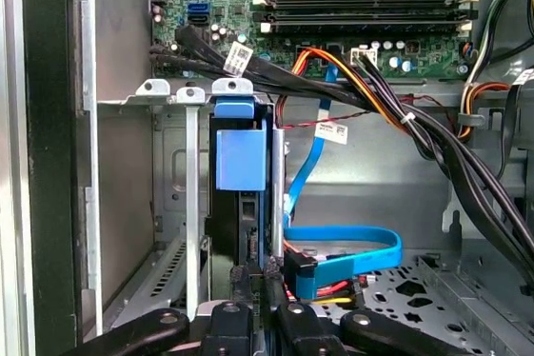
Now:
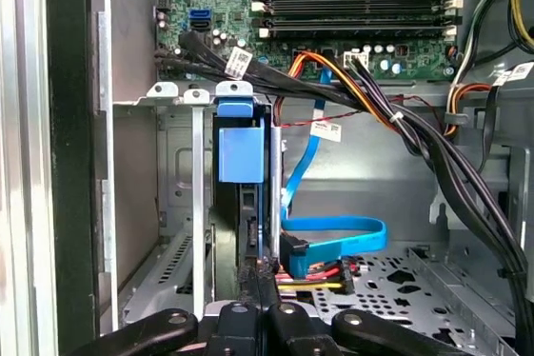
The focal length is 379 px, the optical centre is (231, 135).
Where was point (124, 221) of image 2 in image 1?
[114, 228]
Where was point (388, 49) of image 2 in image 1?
[398, 45]
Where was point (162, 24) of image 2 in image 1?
[158, 18]
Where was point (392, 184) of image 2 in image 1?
[401, 189]
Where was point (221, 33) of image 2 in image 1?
[220, 28]
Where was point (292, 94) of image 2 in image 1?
[296, 93]
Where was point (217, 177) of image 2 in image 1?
[214, 184]
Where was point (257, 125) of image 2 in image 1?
[258, 127]
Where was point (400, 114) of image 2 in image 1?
[411, 115]
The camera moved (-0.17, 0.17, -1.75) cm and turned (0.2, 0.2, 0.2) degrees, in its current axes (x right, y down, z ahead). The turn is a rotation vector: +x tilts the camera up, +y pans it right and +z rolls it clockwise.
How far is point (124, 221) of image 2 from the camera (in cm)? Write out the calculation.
Same point in image 1: (114, 228)
Lens distortion: small
Corrected for the turn = (114, 228) rotated by (-0.2, -0.2, -0.2) degrees = (113, 230)
Shift in x = 113 - 124 = -11 px
Pixels from centre = 113 - 231 = -118 px
Depth = (focal length · move right - pixels from centre · move ahead) / shift = (379 · (-0.17) - (-118) · (-1.75)) / (-11) = (-64.43 - 206.5) / (-11) = -270.93 / (-11) = 24.6 cm
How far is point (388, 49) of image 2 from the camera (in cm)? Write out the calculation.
Same point in image 1: (398, 45)
Lens distortion: small
Corrected for the turn = (398, 45) rotated by (-0.2, -0.2, -0.2) degrees = (396, 46)
Shift in x = 396 - 388 = 8 px, too small to triangulate
Estimated depth ≈ 29.4 cm
